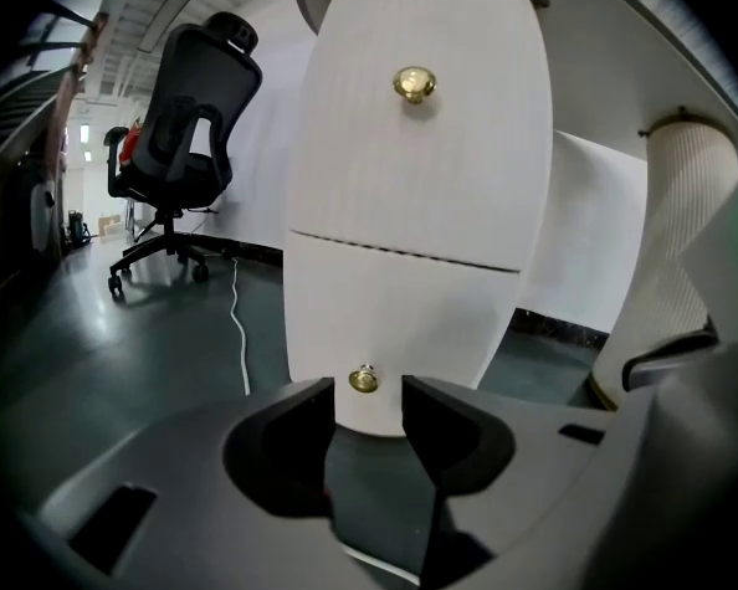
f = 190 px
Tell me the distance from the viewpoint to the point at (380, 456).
It's roughly 20.7 centimeters from the lens.
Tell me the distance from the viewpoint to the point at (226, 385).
It's roughly 26.8 centimeters from the lens.
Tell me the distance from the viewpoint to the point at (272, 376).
It's roughly 30.7 centimeters from the lens.
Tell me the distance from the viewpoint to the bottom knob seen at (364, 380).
It's roughly 15.9 centimeters from the lens.
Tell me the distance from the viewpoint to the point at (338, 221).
It's roughly 13.3 centimeters from the lens.
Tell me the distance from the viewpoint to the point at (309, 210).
It's roughly 14.3 centimeters from the lens.
